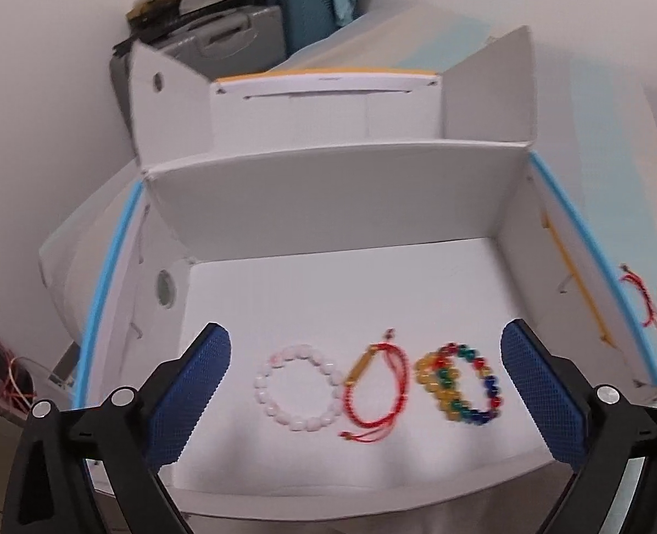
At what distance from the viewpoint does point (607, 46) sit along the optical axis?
0.650 m

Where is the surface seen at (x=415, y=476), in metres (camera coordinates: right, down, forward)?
(0.058, 0.154, 0.206)

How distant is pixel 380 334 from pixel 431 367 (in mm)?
51

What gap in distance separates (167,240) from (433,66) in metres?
0.715

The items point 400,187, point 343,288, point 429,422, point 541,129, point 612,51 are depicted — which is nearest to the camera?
point 429,422

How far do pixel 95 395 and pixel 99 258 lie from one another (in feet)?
0.839

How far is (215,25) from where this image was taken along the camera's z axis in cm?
61.7

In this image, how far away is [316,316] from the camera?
0.290 meters

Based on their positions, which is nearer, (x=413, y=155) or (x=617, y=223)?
(x=413, y=155)

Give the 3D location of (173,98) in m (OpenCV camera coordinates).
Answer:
(-0.167, -0.169, 0.293)

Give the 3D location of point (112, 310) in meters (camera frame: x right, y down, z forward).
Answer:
(-0.139, 0.031, 0.184)

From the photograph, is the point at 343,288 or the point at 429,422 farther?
the point at 343,288

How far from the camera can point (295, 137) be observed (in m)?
0.446

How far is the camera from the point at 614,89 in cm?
57.1

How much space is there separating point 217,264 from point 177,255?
44 millimetres

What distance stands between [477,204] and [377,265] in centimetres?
11.1

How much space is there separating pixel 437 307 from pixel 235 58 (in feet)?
2.461

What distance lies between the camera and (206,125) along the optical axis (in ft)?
1.325

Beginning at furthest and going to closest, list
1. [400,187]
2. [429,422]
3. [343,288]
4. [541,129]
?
[541,129] > [343,288] > [400,187] > [429,422]

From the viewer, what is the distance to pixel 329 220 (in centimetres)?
29.6

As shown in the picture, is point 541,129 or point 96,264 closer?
point 96,264

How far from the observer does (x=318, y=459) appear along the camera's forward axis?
0.724 ft

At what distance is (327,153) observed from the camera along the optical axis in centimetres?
24.0
